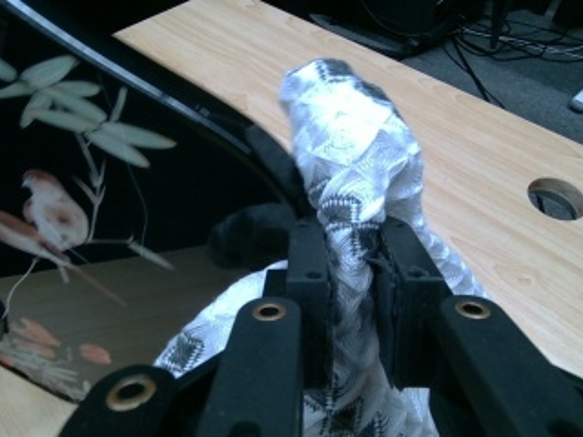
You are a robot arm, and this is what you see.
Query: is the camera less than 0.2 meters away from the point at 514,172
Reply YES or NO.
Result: NO
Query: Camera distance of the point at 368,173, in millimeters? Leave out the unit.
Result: 91
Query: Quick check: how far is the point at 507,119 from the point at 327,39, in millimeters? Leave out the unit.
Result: 245
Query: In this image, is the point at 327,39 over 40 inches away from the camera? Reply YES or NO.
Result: NO
